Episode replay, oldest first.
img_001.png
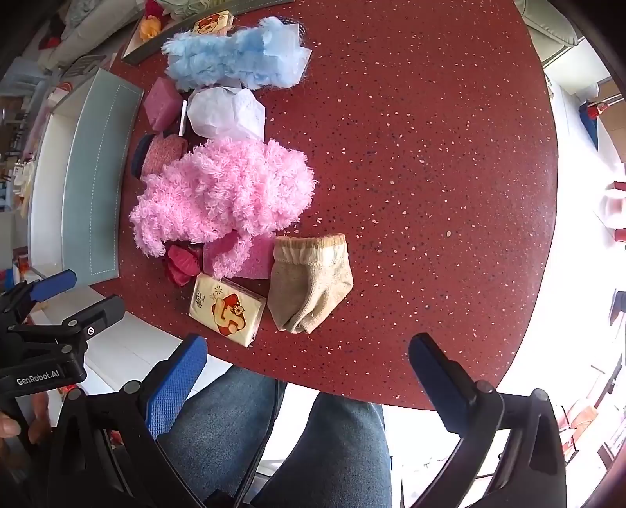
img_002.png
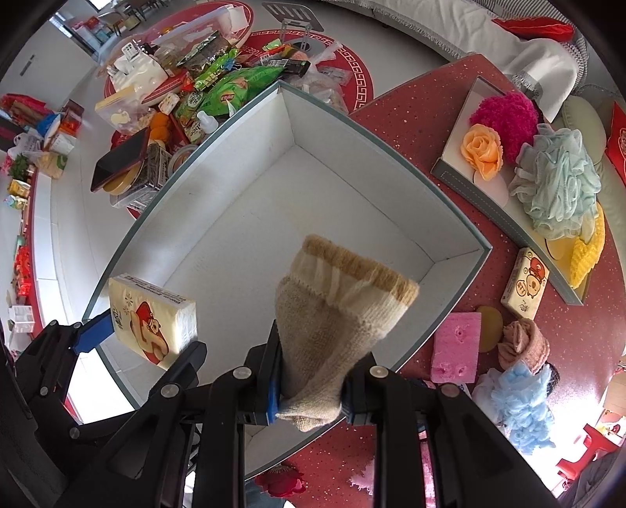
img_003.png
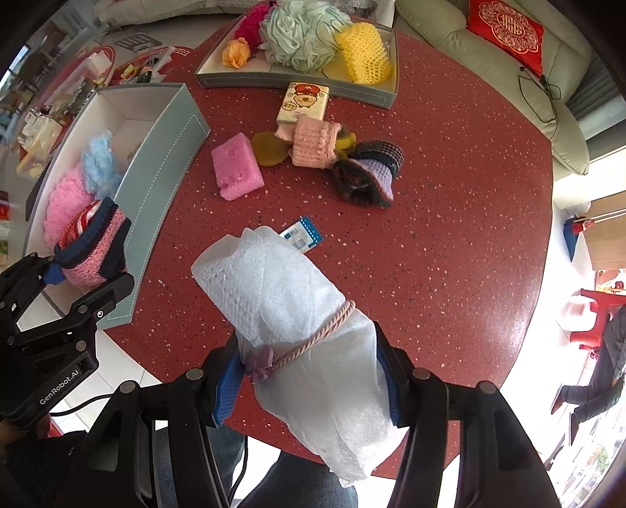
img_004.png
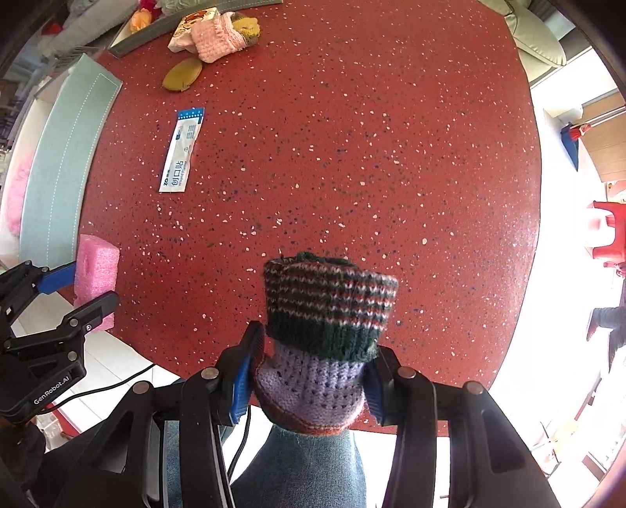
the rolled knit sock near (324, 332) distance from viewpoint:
80 millimeters
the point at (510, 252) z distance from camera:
189 millimeters
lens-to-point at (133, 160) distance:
204 millimeters
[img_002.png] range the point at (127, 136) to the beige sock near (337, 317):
806 millimeters
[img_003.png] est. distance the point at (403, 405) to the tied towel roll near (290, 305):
56 millimeters
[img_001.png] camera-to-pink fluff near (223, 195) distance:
140 millimeters
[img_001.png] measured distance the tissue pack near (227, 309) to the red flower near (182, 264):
51 millimeters
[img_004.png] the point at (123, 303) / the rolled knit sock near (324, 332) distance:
260 millimeters
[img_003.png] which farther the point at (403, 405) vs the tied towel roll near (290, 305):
the tied towel roll near (290, 305)
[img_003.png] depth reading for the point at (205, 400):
66 millimeters
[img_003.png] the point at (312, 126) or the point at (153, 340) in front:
the point at (312, 126)
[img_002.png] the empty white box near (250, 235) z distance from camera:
245 millimeters
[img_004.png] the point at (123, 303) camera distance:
219 millimeters
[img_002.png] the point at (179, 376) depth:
114 millimeters
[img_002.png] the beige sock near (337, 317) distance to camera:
81 millimeters
